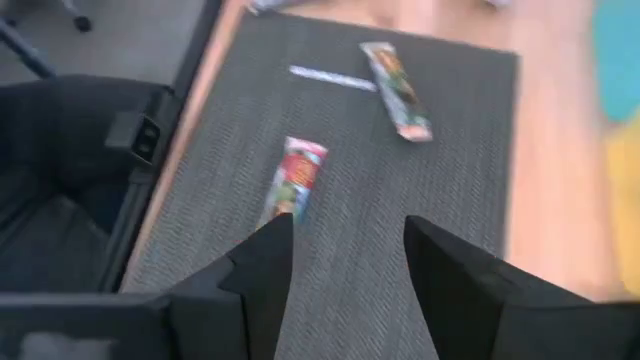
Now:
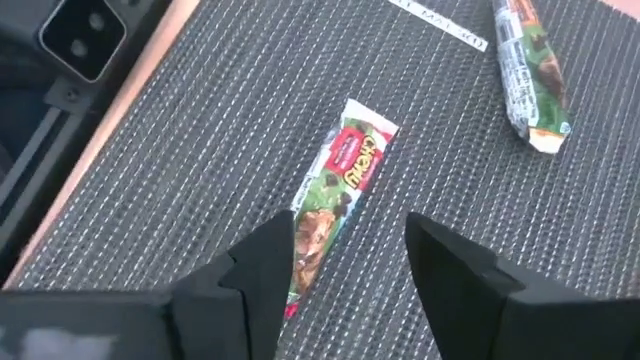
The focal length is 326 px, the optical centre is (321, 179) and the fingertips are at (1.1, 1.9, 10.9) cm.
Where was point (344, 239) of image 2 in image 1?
[302, 217]
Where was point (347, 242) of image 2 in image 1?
[305, 218]
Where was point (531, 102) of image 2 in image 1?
[403, 113]
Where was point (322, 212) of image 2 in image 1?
[282, 202]
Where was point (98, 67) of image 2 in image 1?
[153, 155]
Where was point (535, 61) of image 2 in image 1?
[398, 88]
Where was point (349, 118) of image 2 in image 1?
[290, 148]
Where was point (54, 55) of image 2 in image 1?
[136, 155]
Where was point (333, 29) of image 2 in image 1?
[276, 100]
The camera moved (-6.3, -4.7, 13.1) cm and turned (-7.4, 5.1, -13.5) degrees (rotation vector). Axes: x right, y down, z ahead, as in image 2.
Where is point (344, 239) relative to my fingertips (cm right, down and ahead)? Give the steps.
In image 1: (302, 217)
Lens distortion: small
Without the rotation = (302, 217) rotated by (7.4, -5.1, 13.5) degrees = (270, 166)
Parallax in x = 270 - 344 = -74 px
Pixels from centre = 270 - 321 = -51 px
Depth = (focal length * move right - pixels from centre * move ahead) / parallax = (326 * (-6.3) - (-51) * 13.1) / (-74) = (-2053.8 - (-668.1)) / (-74) = -1385.7 / (-74) = 18.7 cm
Right of the camera = (x - centre x) * depth / focal length = (344 - 321) * 18.7 / 326 = 1.3 cm
Down from the camera = (y - centre y) * depth / focal length = (239 - 179) * 18.7 / 326 = 3.4 cm
From the fingertips = (right, down, depth) - fingertips = (1.3, 3.4, 18.7) - (1.1, 1.9, 10.9) = (0.2, 1.5, 7.8) cm
Is that point where the fingertips would close? no
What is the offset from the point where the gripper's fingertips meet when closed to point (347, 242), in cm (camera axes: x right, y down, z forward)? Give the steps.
In image 1: (305, 218)
Lens distortion: small
Without the rotation = (305, 218) rotated by (7.4, -5.1, 13.5) degrees = (272, 168)
Parallax in x = 272 - 347 = -75 px
Pixels from centre = 272 - 321 = -49 px
Depth = (focal length * move right - pixels from centre * move ahead) / parallax = (326 * (-6.3) - (-49) * 13.1) / (-75) = (-2053.8 - (-641.9)) / (-75) = -1411.9 / (-75) = 18.8 cm
Right of the camera = (x - centre x) * depth / focal length = (347 - 321) * 18.8 / 326 = 1.5 cm
Down from the camera = (y - centre y) * depth / focal length = (242 - 179) * 18.8 / 326 = 3.6 cm
From the fingertips = (right, down, depth) - fingertips = (1.5, 3.6, 18.8) - (1.1, 1.9, 10.9) = (0.4, 1.7, 7.9) cm
Is that point where the fingertips would close? no
